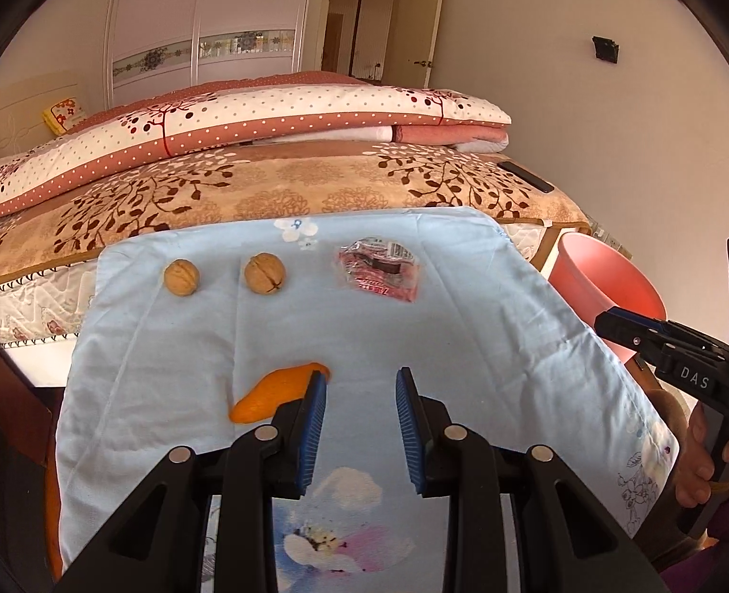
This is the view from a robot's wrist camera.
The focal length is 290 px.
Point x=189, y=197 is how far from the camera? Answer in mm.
Around 359 millimetres

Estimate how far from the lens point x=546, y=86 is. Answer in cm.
Around 112 centimetres

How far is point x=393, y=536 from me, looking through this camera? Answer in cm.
Around 12 centimetres

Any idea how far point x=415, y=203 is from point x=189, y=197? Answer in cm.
Around 35 centimetres

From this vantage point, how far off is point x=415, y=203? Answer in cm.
Around 45 centimetres

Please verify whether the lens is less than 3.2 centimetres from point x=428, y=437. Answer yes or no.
No

